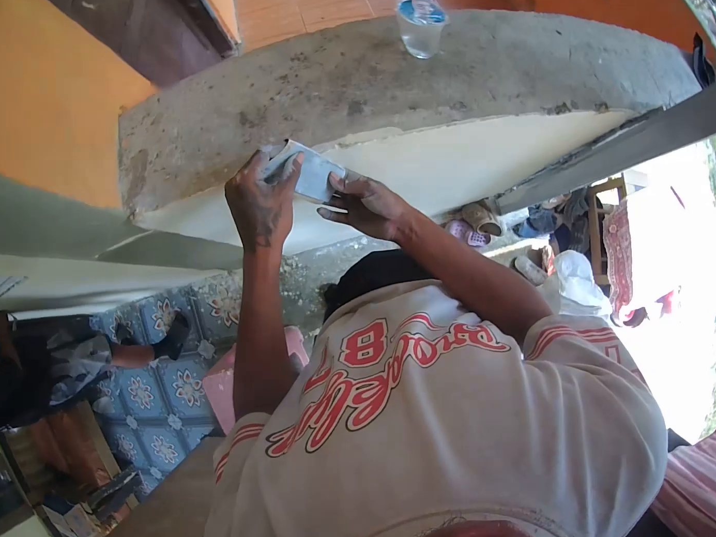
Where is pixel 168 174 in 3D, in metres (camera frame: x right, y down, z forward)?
(-0.285, -0.141, 0.404)

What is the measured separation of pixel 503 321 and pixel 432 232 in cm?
16.0

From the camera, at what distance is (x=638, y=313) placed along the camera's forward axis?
3.992 feet

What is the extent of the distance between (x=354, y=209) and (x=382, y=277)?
11.5 centimetres

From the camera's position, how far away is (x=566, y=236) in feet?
4.709

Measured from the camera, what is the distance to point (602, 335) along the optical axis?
279 millimetres

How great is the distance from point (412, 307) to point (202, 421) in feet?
5.739

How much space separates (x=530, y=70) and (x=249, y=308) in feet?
1.828

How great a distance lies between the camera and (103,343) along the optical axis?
1054mm

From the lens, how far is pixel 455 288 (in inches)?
17.03

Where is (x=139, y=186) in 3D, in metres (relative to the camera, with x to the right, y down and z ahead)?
(-0.350, -0.131, 0.412)

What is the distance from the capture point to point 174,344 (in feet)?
5.119

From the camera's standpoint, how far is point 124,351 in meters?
1.577

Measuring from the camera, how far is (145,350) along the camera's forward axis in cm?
155.4

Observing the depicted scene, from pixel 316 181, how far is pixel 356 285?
176mm

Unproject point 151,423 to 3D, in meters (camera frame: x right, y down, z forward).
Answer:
(-1.348, 1.037, 1.593)

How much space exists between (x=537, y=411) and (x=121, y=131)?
0.681m

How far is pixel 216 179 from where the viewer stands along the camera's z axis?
0.402m
